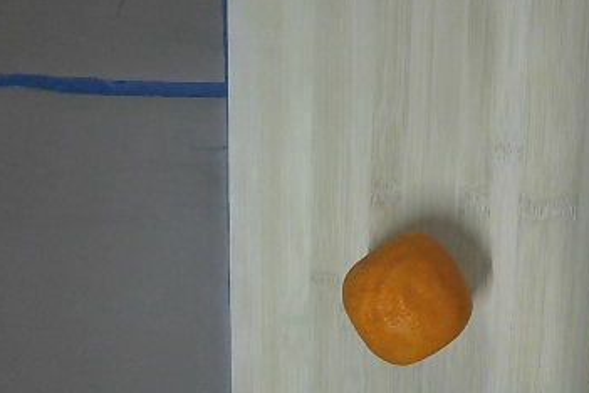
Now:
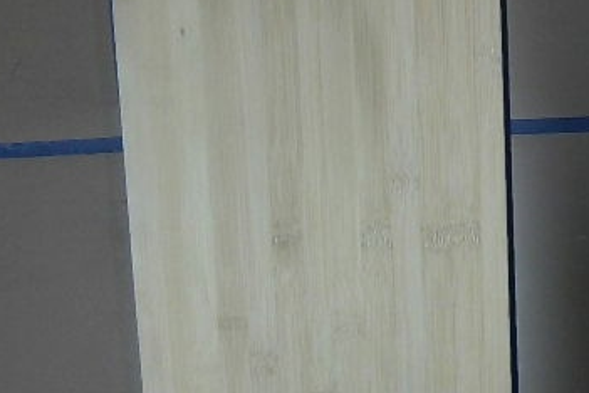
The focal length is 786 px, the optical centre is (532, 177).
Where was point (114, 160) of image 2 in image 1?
[218, 106]
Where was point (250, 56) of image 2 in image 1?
[363, 12]
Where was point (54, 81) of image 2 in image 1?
[162, 22]
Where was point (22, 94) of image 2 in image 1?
[129, 33]
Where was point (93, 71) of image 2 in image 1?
[201, 15]
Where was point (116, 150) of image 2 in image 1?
[221, 96]
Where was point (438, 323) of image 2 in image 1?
[528, 293]
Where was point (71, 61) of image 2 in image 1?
[180, 3]
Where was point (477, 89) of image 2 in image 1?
[588, 64]
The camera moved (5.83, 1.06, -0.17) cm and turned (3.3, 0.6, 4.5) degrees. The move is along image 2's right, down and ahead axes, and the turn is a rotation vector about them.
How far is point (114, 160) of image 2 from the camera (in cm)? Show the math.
In image 1: (218, 106)
Lens distortion: small
Corrected for the turn = (218, 106) rotated by (-3.3, -0.6, -4.5) degrees = (206, 176)
Disparity in x = 206 - 114 = 92 px
Pixels from centre = 206 - 532 = -326 px
Depth = (focal length * move right - pixels from centre * move ahead) / disparity = (786 * 5.83 - (-326) * (-0.17)) / 92 = (4582.38 - 55.42) / 92 = 4526.96 / 92 = 49.2 cm
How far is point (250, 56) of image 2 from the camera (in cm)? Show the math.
In image 1: (363, 12)
Lens distortion: small
Corrected for the turn = (363, 12) rotated by (-3.3, -0.6, -4.5) degrees = (346, 72)
Disparity in x = 346 - 250 = 96 px
Pixels from centre = 346 - 532 = -186 px
Depth = (focal length * move right - pixels from centre * move ahead) / disparity = (786 * 5.83 - (-186) * (-0.17)) / 96 = (4582.38 - 31.62) / 96 = 4550.76 / 96 = 47.4 cm
